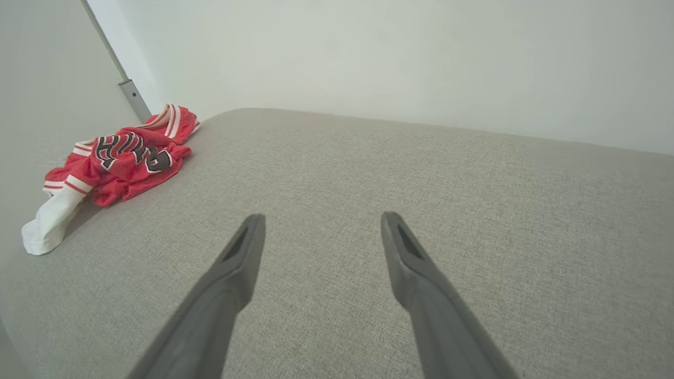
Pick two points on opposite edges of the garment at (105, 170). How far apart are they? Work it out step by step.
Actual size ≈ 27.6 cm
Opposite edges: (37, 212), (196, 116)
Size in pixels = sqrt((196 - 37)^2 + (212 - 116)^2) = 186 px
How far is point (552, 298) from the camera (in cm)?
18.0
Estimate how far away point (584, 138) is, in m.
0.446
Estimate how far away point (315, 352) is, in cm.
19.0
